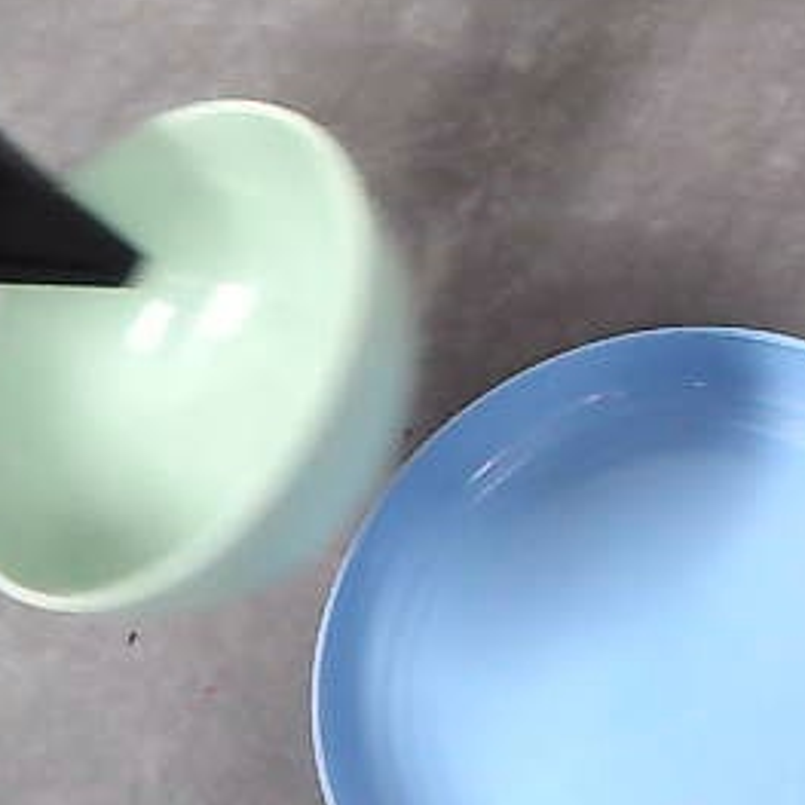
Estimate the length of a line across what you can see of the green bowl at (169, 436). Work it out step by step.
Physical size: about 14.4 cm
Edges: (32, 601), (344, 158)
Size in pixels = sqrt((344 - 32)^2 + (601 - 158)^2) = 542 px
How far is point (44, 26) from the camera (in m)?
0.706
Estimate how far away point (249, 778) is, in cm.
43.7
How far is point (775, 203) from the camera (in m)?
0.454
